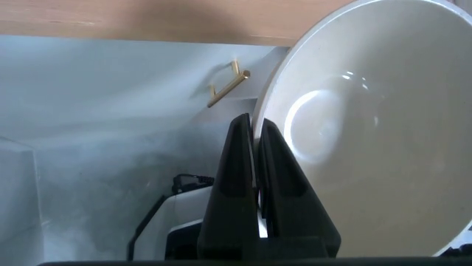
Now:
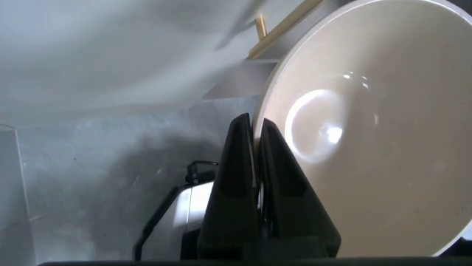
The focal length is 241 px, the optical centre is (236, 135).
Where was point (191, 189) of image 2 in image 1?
[175, 197]
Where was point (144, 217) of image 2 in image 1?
[136, 223]
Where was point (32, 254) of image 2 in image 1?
[41, 254]
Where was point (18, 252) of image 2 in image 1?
[32, 250]
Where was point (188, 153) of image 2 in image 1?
[175, 168]
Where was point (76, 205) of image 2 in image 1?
[79, 212]
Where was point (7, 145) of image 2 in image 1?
[27, 162]
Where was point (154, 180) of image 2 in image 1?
[146, 191]
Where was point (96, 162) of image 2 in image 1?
[98, 176]
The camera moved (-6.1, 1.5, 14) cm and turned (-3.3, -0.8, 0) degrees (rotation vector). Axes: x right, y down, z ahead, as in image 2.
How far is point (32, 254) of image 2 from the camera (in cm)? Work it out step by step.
Match in image 1: (41, 254)
Lens distortion: small
Corrected for the turn = (41, 254) rotated by (3.3, 0.8, 0) degrees = (51, 236)
Shift in x = 51 - 32 = 19 px
Pixels from centre = 51 - 236 = -185 px
Depth = (focal length * move right - pixels from centre * move ahead) / shift = (241 * (-6.1) - (-185) * 14) / 19 = (-1470.1 - (-2590)) / 19 = 1119.9 / 19 = 58.9 cm
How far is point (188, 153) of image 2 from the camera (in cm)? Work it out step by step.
Match in image 1: (175, 168)
Lens distortion: small
Corrected for the turn = (175, 168) rotated by (3.3, 0.8, 0) degrees = (179, 154)
Shift in x = 179 - 188 = -9 px, too small to triangulate
Depth ~ 75.1 cm
